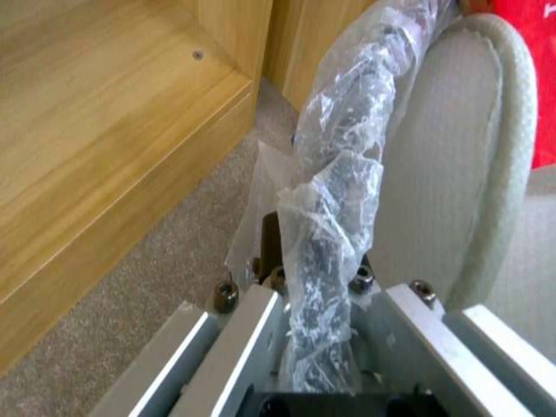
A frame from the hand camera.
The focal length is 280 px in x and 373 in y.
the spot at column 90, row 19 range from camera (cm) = 35.3
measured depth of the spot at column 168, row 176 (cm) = 33.0
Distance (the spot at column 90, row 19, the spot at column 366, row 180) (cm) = 40.8
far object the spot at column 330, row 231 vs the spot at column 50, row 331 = spot at column 50, row 331
